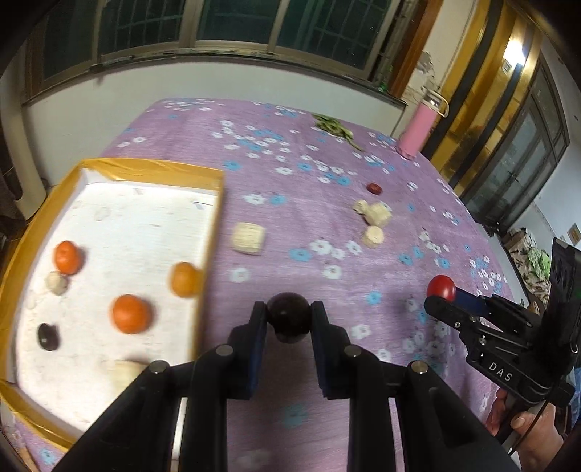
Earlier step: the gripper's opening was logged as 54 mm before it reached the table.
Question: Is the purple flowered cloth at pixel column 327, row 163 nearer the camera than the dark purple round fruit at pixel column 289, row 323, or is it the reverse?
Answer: the dark purple round fruit

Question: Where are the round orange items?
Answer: In the wood-edged tray on the left.

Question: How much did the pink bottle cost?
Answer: Can't tell from the photo.

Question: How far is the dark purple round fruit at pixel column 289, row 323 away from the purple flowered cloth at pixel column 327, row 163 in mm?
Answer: ~363 millimeters

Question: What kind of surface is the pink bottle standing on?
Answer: A table with a purple flowered cover.

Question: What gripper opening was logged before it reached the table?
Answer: 54 mm

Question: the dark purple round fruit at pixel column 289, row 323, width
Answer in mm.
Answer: ~22 millimeters

